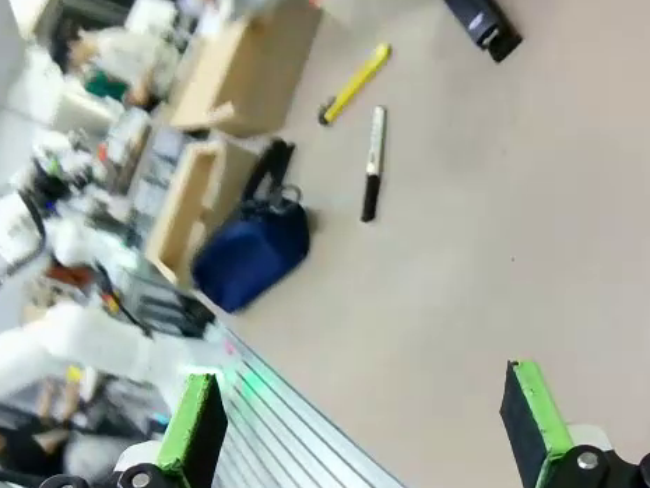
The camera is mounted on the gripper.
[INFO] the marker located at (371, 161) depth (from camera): 52 cm
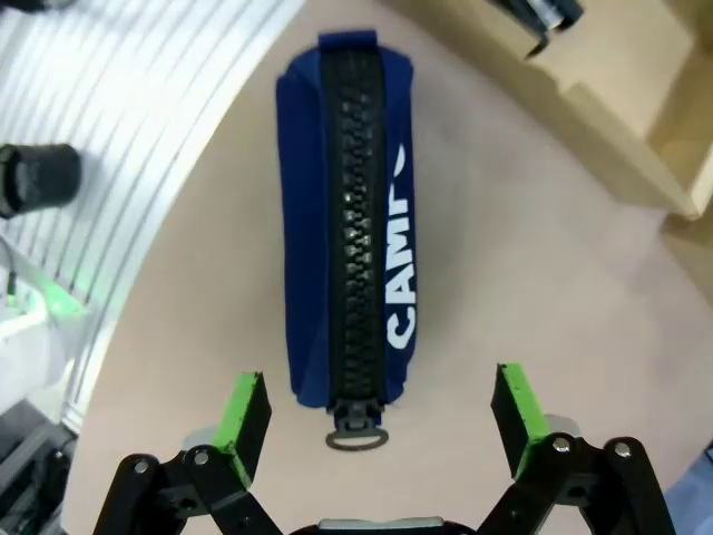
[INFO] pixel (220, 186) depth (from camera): 26 cm
